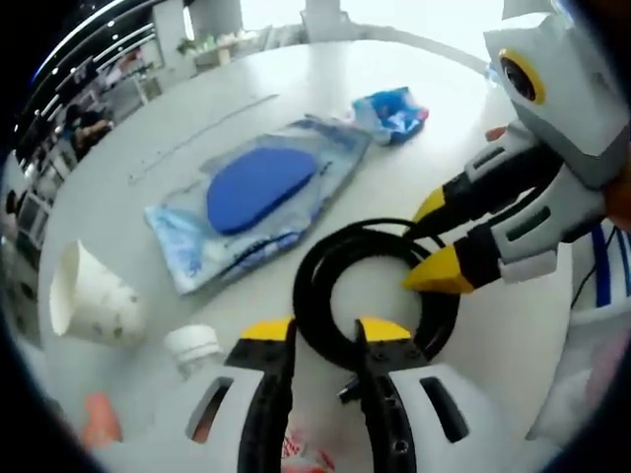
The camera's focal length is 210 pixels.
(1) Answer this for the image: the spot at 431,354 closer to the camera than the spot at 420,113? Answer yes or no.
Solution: yes
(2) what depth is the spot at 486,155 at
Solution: Maybe 96 millimetres.
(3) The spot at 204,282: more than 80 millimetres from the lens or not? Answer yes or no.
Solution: yes
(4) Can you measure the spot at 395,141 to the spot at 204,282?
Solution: Roughly 240 millimetres.
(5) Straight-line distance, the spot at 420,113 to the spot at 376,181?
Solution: approx 169 millimetres
